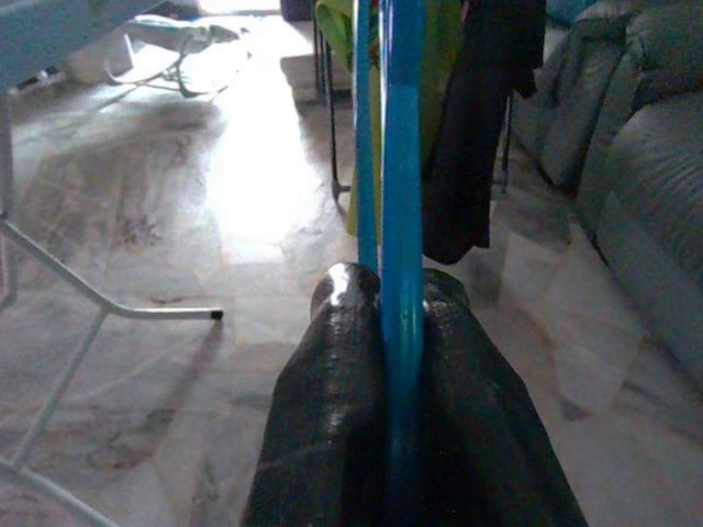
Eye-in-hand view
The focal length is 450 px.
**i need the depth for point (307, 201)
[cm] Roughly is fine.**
Approximately 137cm.

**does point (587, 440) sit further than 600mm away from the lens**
yes

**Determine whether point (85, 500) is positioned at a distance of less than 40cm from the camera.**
no

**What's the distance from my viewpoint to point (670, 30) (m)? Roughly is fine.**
About 0.88m.

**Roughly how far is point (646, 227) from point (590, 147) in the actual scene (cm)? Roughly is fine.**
My estimate is 33cm.

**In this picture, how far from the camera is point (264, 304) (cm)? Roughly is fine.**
Its depth is about 105cm.

